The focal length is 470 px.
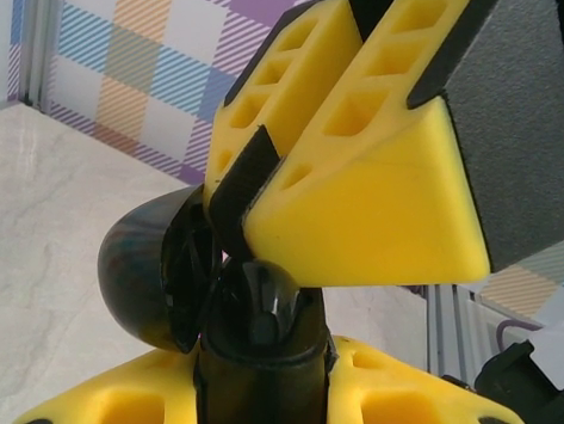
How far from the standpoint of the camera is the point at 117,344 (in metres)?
0.449

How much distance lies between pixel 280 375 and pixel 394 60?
5.6cm

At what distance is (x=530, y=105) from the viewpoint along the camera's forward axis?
0.076m

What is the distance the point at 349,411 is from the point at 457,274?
0.030 m

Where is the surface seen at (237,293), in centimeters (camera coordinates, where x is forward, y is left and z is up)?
(7.3, 0.7, -1.3)

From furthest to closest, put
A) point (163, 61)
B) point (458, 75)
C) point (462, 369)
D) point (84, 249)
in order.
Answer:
point (163, 61), point (462, 369), point (84, 249), point (458, 75)

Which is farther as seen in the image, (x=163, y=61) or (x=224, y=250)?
(x=163, y=61)

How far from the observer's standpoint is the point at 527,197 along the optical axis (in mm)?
81

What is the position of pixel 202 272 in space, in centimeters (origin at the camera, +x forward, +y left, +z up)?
(8.3, 1.4, -1.1)

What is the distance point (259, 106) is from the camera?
0.347ft

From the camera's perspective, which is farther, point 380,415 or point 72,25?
point 72,25

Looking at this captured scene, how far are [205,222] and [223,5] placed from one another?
648mm

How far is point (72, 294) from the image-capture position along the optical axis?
1.562 ft

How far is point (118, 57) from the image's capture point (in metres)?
0.739

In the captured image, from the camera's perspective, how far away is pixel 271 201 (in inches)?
3.11

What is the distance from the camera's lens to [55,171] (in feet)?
2.057

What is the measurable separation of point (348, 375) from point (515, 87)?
0.052m

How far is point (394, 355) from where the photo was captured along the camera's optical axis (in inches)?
22.88

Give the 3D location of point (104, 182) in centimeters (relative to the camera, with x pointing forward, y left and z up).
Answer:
(64.7, 25.0, 4.2)

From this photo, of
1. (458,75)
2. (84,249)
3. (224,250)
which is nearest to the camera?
(458,75)

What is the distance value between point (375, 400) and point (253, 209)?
36 millimetres

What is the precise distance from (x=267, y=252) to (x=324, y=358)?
2.0cm
